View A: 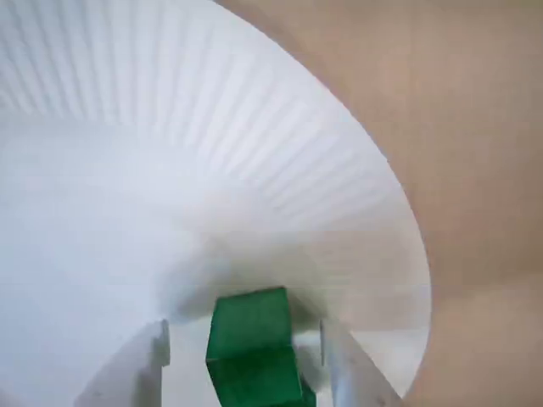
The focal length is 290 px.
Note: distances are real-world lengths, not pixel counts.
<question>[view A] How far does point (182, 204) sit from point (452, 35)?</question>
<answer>9.2 cm.</answer>
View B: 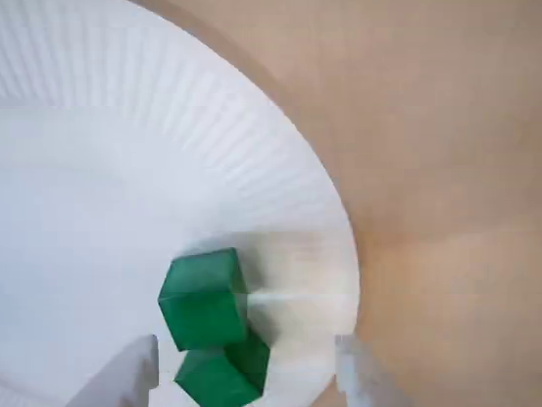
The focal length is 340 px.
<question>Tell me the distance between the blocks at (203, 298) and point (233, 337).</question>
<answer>1.7 cm.</answer>
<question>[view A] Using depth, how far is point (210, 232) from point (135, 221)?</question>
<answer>2.6 cm.</answer>
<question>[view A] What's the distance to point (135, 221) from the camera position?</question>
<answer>10.3 cm.</answer>
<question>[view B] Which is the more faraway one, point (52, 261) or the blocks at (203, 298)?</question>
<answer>Point (52, 261).</answer>
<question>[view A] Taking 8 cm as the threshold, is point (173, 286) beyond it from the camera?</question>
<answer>Yes.</answer>
